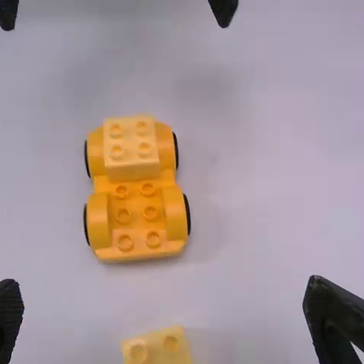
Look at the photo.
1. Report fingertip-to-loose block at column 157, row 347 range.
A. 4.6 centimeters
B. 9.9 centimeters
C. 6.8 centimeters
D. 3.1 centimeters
C.
